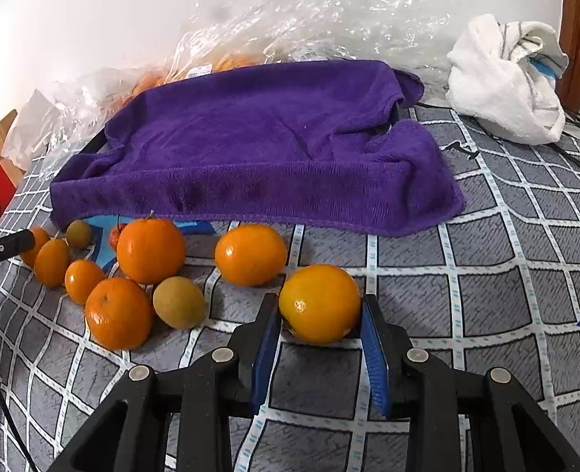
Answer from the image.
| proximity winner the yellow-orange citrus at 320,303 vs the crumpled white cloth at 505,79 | The yellow-orange citrus |
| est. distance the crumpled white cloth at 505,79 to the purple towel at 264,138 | 8.7in |
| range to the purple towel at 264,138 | 9.1in |
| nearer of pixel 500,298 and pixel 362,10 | Pixel 500,298 |
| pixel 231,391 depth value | 2.6in |
